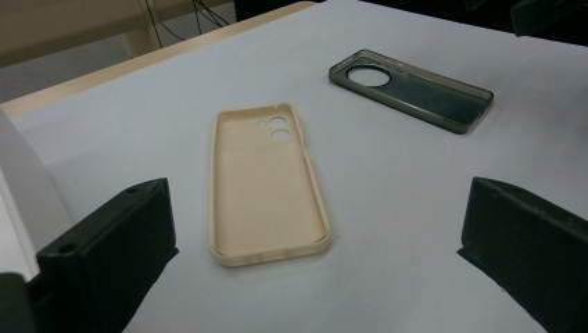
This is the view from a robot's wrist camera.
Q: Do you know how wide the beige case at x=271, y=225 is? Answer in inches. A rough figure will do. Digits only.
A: 3
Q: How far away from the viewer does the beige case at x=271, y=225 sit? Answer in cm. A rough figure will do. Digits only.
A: 22
